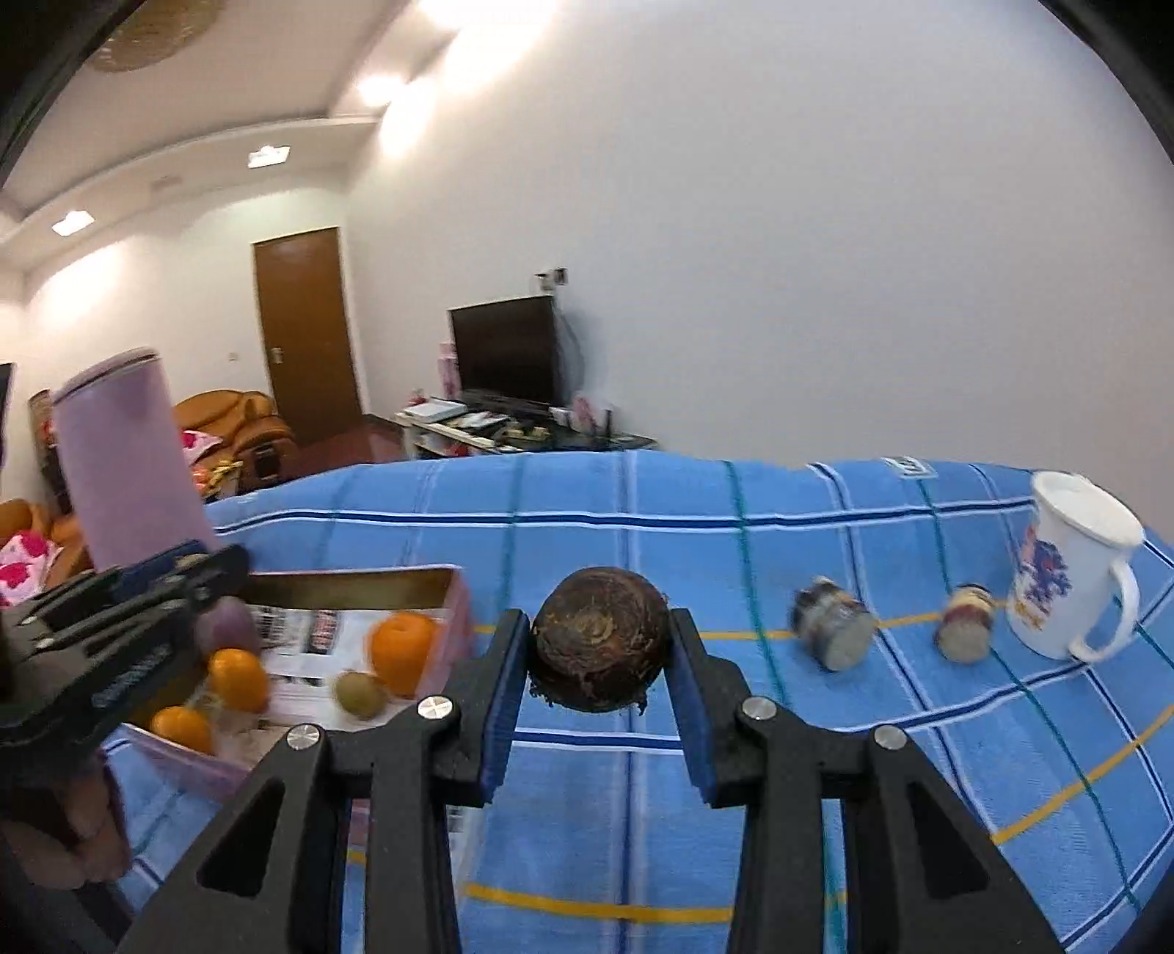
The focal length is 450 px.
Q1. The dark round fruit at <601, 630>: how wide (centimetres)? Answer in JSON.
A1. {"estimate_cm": 3}

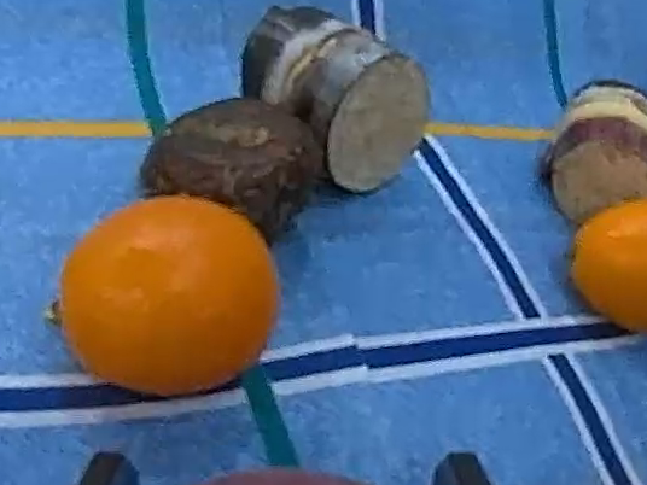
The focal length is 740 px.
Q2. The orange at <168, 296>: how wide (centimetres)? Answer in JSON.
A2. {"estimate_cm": 4}

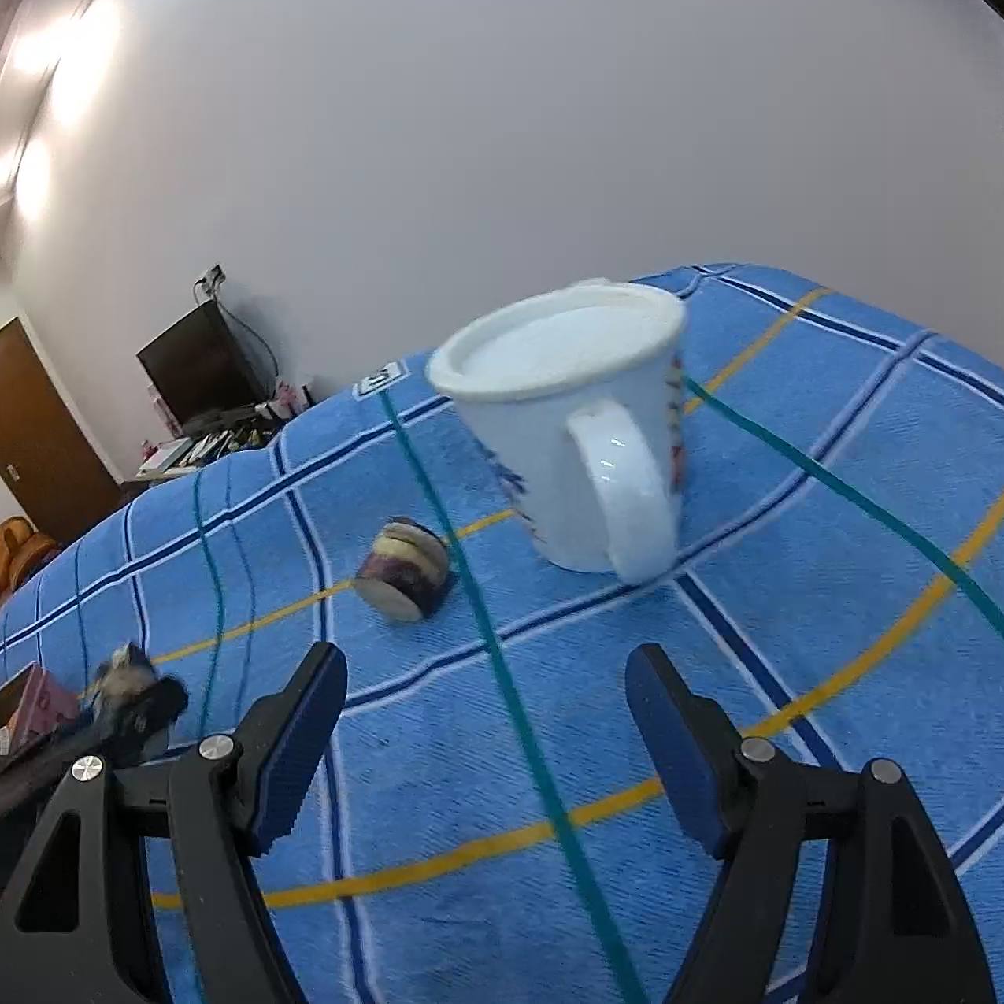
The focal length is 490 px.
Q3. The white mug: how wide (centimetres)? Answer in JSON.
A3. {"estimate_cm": 8}

